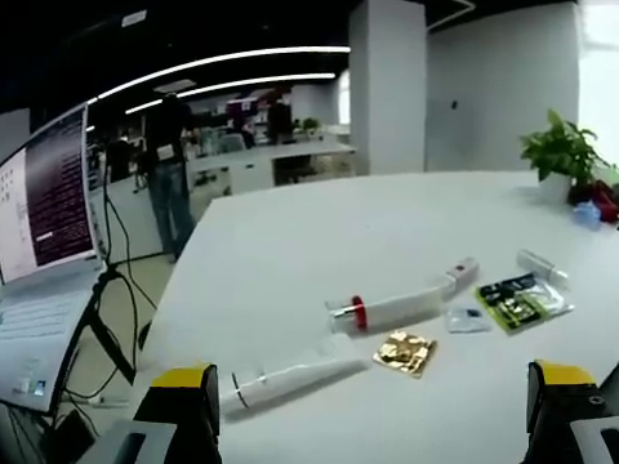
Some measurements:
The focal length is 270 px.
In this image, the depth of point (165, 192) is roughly 205.9 cm.
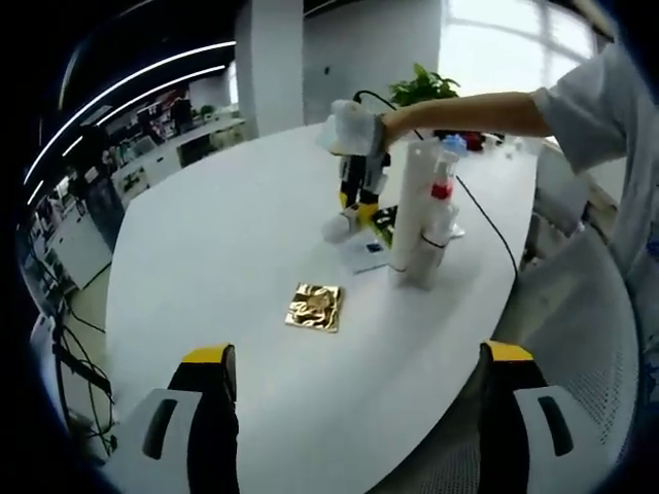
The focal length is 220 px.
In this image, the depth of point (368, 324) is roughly 24.7 cm.
